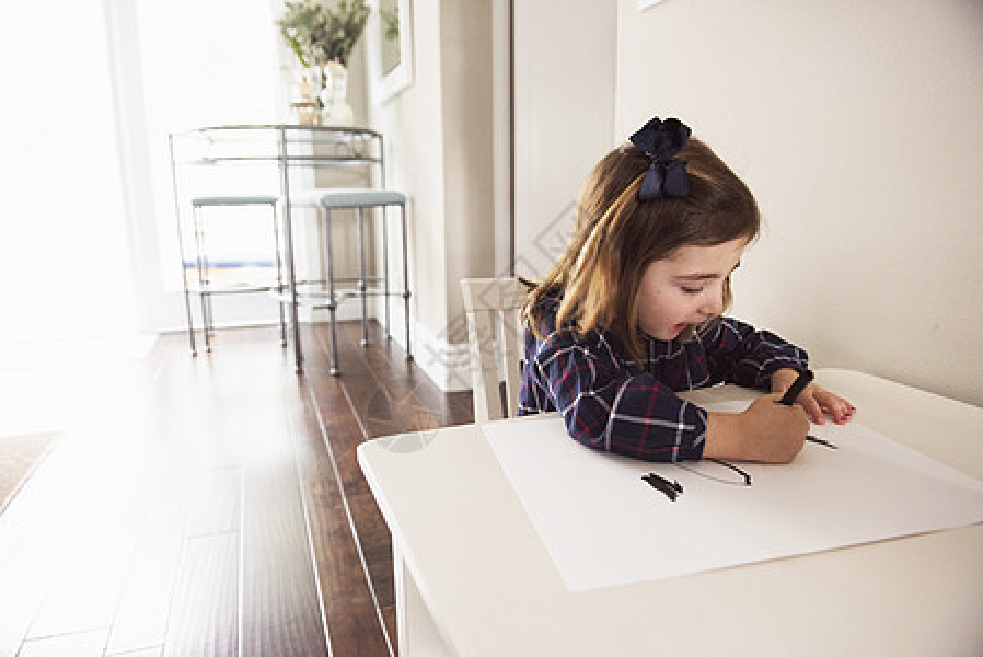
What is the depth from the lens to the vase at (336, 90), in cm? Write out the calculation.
Opposite edges: (335, 61), (339, 126)
True span parallel to the image plane ≈ 31.0 cm
Span in the image = sqrt((339 - 335)^2 + (126 - 61)^2) = 65 px
Focal length ≈ 660 px
Depth = focal length * true span / span in the image = 660 * 31.0 / 65 = 314.8 cm
